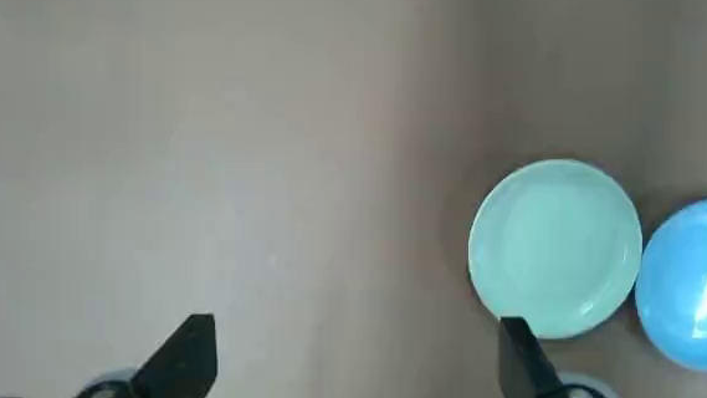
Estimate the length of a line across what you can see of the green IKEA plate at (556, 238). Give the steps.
Real size ≈ 19.6 cm
Edge pixels: (478, 210), (633, 283)
Size in pixels = sqrt((633 - 478)^2 + (283 - 210)^2) = 171 px
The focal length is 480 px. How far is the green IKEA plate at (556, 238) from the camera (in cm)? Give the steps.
Depth = focal length * real size / size in pixels = 480 * 19.6 / 171 = 55.0 cm
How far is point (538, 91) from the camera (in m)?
0.556
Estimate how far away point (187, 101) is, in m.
0.529
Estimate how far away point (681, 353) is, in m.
0.545
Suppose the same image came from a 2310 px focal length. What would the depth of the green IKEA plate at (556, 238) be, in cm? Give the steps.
Depth = focal length * real size / size in pixels = 2310 * 19.6 / 171 = 264.8 cm
